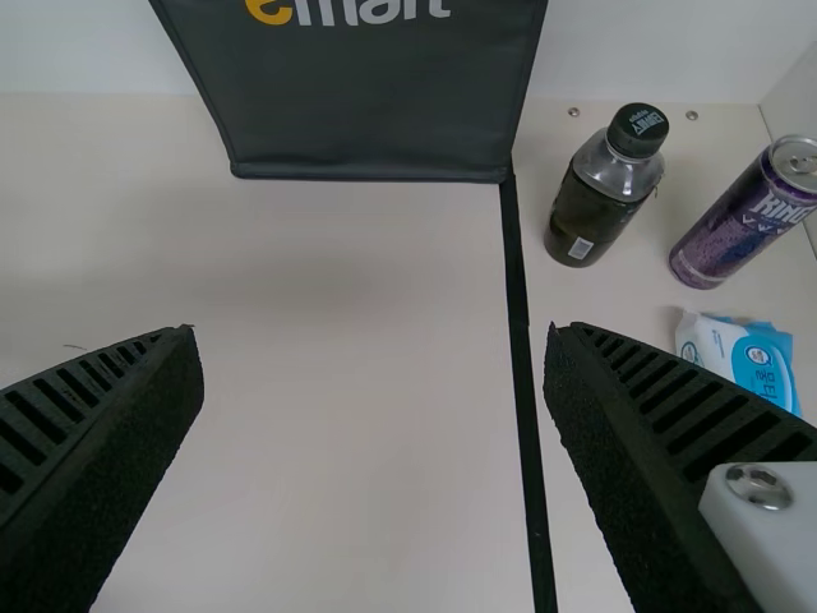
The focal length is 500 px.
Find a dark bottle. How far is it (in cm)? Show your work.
Location: (614, 173)
Opposite edges: (573, 159), (639, 209)
Apparent span = √((639 − 573)² + (209 − 159)²) = 83 px
Physical span ≈ 6.8 cm
Distance = focal length × physical span ÷ apparent span = 500 × 6.8 ÷ 83 = 41.0 cm
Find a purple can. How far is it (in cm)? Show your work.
Location: (772, 197)
Opposite edges: (726, 190), (776, 237)
Apparent span = √((776 − 726)² + (237 − 190)²) = 69 px
Physical span ≈ 5.4 cm
Distance = focal length × physical span ÷ apparent span = 500 × 5.4 ÷ 69 = 39.1 cm
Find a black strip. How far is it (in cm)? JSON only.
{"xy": [515, 262], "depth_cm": 50.4}
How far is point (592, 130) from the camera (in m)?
0.582
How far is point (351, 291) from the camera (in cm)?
48.9
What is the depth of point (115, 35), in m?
0.533
